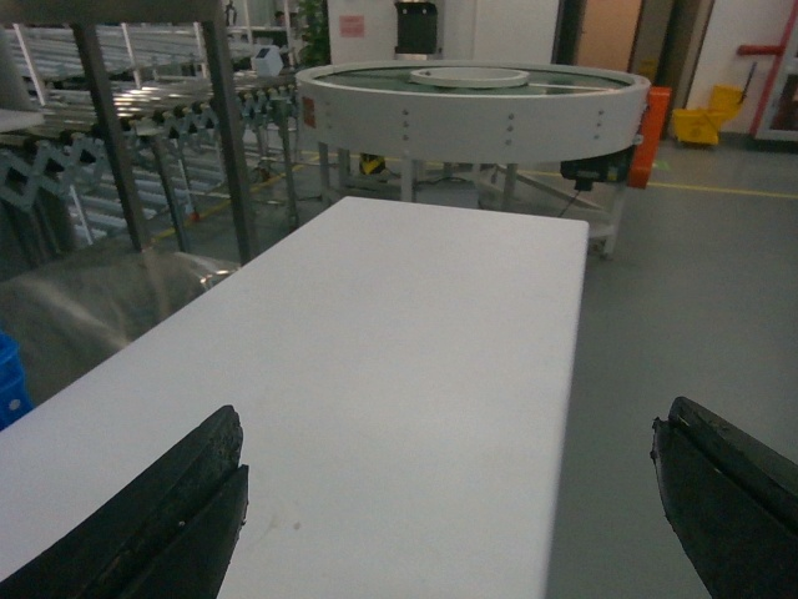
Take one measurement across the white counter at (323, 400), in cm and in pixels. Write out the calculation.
Actual size ≈ 49.5 cm
Endpoints: (78, 380), (565, 421)
Apparent size = √((565 - 78)² + (421 - 380)²) = 489 px
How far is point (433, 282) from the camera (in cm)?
72.4
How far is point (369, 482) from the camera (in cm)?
40.7
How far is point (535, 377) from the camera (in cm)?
53.2
